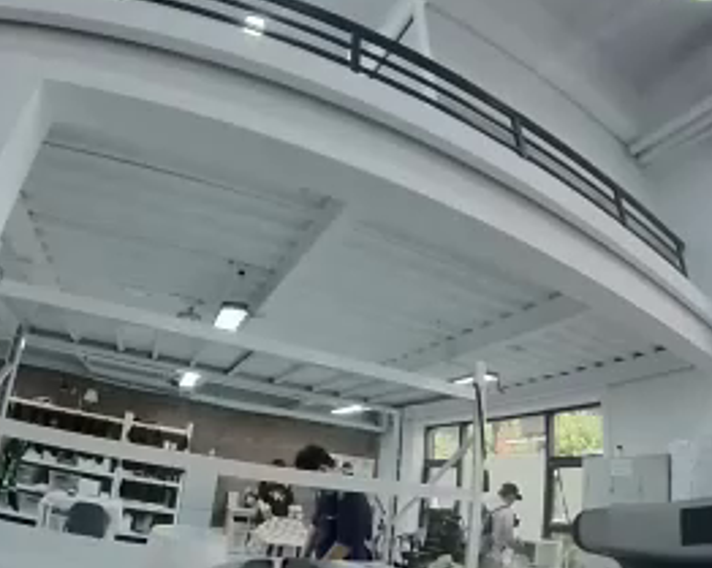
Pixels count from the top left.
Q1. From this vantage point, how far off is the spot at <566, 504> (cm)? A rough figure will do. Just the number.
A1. 454

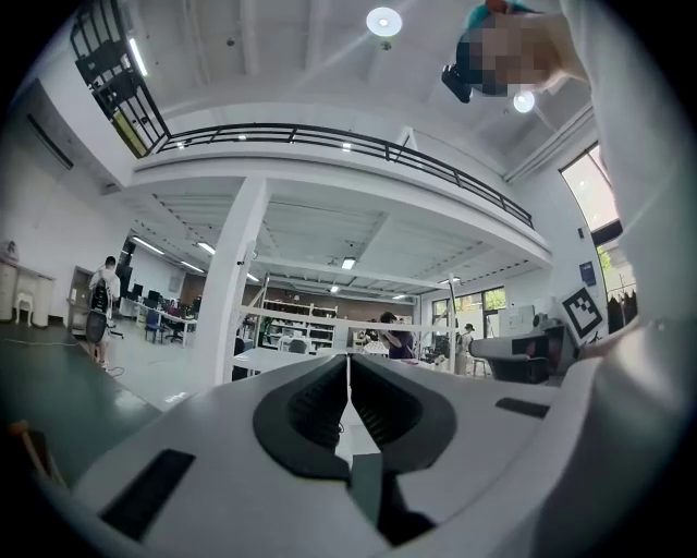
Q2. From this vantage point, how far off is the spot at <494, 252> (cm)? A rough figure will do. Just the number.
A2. 279

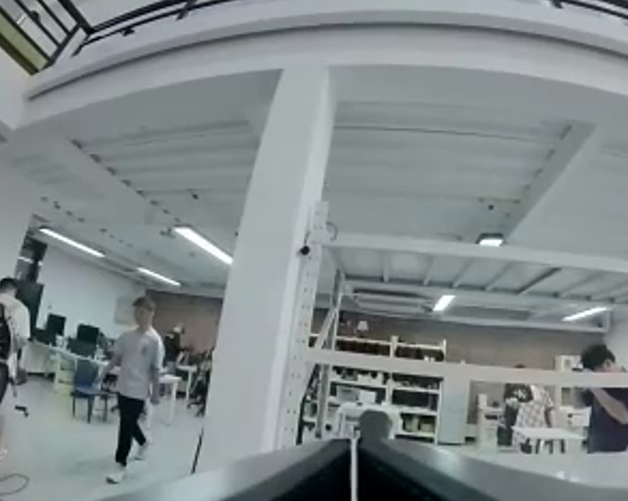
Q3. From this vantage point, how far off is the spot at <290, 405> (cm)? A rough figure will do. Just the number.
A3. 101

